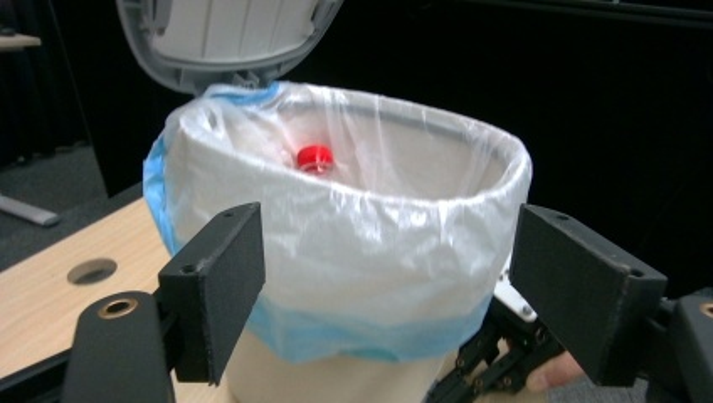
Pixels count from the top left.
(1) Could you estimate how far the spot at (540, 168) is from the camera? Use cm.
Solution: 115.1 cm
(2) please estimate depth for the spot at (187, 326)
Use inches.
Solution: 2.7 in
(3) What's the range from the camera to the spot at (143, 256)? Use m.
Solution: 0.465 m
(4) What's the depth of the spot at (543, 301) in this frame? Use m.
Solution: 0.088 m
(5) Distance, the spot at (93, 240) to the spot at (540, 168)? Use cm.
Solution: 116.4 cm
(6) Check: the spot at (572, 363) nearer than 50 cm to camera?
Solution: yes
